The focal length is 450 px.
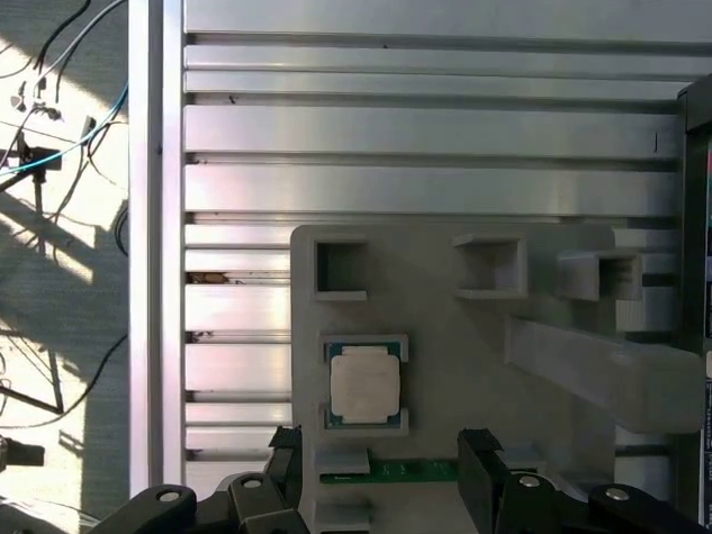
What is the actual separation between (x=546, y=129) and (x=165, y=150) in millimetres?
255

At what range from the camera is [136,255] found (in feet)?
0.957

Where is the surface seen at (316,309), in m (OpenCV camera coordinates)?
(-0.026, 0.028, 0.291)

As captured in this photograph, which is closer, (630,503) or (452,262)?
(630,503)

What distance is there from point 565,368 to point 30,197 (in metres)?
1.288

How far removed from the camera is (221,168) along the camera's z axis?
11.60 inches

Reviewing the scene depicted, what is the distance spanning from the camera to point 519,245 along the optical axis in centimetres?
25.7

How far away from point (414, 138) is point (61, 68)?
1180 millimetres

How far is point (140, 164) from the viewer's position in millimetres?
291

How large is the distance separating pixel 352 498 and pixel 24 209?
3.908 feet

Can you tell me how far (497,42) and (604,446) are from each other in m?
0.284

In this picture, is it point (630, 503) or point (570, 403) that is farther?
point (570, 403)

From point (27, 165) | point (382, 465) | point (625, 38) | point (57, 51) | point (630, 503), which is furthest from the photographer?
point (57, 51)

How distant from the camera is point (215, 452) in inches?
11.70

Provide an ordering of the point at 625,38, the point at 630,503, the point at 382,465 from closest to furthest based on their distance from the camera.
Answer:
the point at 630,503, the point at 382,465, the point at 625,38

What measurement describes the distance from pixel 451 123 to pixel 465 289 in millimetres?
112

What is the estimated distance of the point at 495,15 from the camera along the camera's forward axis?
301 millimetres

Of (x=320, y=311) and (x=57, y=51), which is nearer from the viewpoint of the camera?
(x=320, y=311)

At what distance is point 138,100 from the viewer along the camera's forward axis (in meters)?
0.291

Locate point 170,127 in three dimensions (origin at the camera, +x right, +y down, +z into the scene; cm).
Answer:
(-12.2, -9.2, 29.3)

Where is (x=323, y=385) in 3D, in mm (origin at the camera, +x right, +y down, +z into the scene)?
(-21, 77, 288)

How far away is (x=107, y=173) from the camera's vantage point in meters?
1.105

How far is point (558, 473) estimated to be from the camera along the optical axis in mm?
297
